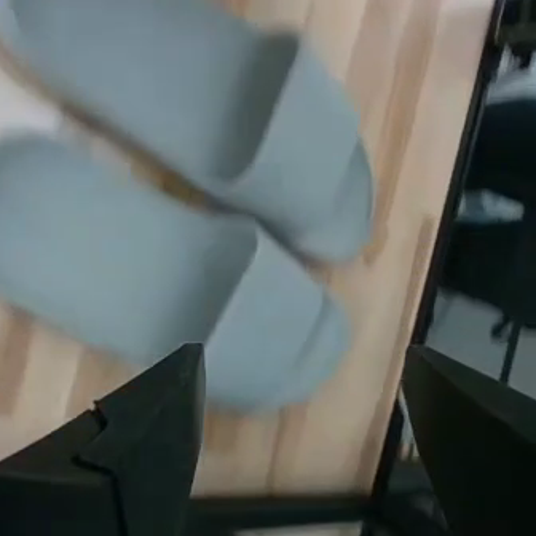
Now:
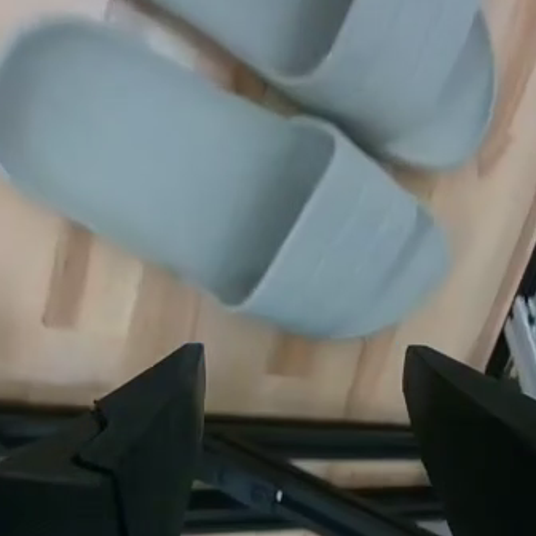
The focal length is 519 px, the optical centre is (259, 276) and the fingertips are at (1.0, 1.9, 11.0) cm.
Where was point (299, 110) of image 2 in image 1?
[223, 211]
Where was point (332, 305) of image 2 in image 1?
[258, 378]
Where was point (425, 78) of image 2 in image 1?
[324, 186]
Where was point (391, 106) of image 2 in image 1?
[300, 207]
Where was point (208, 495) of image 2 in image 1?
out of view
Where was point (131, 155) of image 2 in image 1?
[80, 248]
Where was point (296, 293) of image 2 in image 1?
[227, 368]
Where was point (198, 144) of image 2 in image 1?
[139, 239]
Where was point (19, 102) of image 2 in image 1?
out of view
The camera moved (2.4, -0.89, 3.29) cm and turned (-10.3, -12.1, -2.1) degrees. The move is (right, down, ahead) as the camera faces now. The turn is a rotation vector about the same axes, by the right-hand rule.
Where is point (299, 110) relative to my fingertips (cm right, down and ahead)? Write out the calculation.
Same point in image 1: (223, 211)
Lens distortion: small
Corrected for the turn = (223, 211) rotated by (10.3, 12.1, 2.1) degrees = (339, 112)
Parallax in x = 339 - 299 = 40 px
Pixels from centre = 339 - 259 = 80 px
Depth = (focal length * move right - pixels from centre * move ahead) / parallax = (519 * 2.4 - 80 * 3.29) / 40 = (1245.6 - 263.2) / 40 = 982.4 / 40 = 24.6 cm
Right of the camera = (x - centre x) * depth / focal length = (299 - 259) * 24.6 / 519 = 1.9 cm
Down from the camera = (y - centre y) * depth / focal length = (110 - 276) * 24.6 / 519 = -7.9 cm
Offset = (right, down, depth) - fingertips = (1.9, -7.9, 24.6) - (1.0, 1.9, 11.0) = (0.9, -9.8, 13.6) cm
Between the fingers? no
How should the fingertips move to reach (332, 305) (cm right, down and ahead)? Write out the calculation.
Same point in image 1: (258, 378)
Lens distortion: small
Corrected for the turn = (258, 378) rotated by (10.3, 12.1, 2.1) degrees = (366, 286)
Parallax in x = 366 - 332 = 34 px
Pixels from centre = 366 - 259 = 107 px
Depth = (focal length * move right - pixels from centre * move ahead) / parallax = (519 * 2.4 - 107 * 3.29) / 34 = (1245.6 - 352.03) / 34 = 893.57 / 34 = 26.3 cm
Right of the camera = (x - centre x) * depth / focal length = (332 - 259) * 26.3 / 519 = 3.7 cm
Down from the camera = (y - centre y) * depth / focal length = (305 - 276) * 26.3 / 519 = 1.5 cm
Offset = (right, down, depth) - fingertips = (3.7, 1.5, 26.3) - (1.0, 1.9, 11.0) = (2.7, -0.4, 15.3) cm
Between the fingers? no
